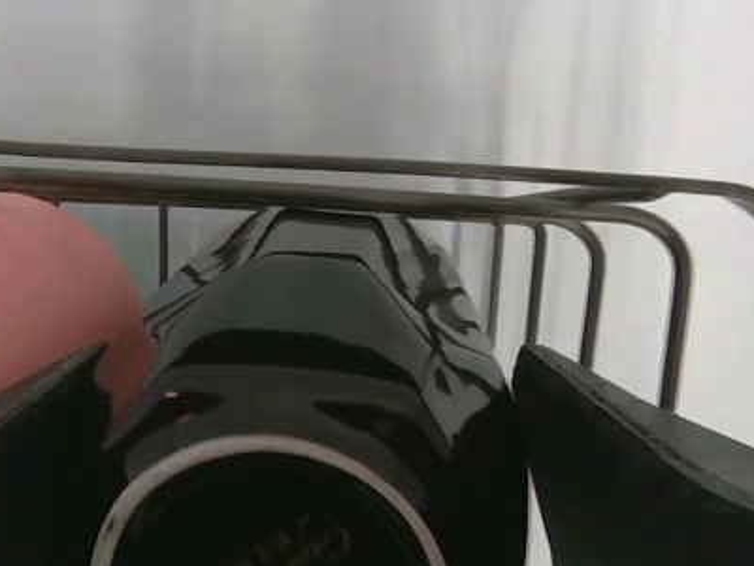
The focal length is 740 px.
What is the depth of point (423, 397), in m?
0.09
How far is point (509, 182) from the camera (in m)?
0.21
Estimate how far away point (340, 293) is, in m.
0.11
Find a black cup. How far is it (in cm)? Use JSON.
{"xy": [306, 553], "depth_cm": 9.3}
